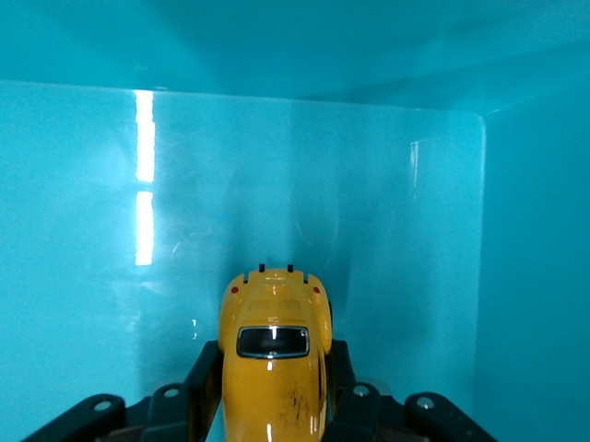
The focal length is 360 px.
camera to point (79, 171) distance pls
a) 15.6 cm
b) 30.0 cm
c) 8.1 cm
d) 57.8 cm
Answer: a) 15.6 cm
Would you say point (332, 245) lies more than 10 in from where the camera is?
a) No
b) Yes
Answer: a) No
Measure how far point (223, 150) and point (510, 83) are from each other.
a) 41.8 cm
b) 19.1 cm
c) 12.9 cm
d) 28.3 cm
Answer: c) 12.9 cm
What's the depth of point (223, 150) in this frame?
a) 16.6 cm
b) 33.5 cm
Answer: a) 16.6 cm
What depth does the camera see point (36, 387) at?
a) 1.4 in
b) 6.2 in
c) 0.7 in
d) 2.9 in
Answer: b) 6.2 in
